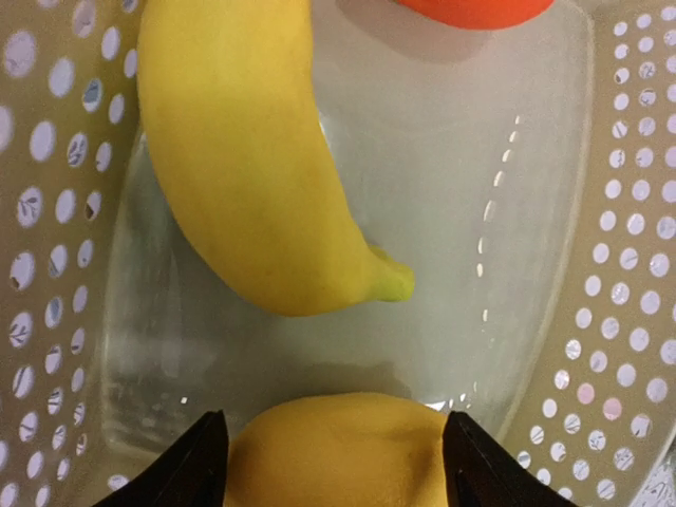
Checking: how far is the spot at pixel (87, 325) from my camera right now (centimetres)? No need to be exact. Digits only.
10
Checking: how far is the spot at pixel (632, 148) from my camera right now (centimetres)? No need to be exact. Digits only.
12
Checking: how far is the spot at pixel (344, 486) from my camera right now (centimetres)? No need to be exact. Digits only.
8
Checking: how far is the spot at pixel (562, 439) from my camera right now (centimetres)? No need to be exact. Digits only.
12
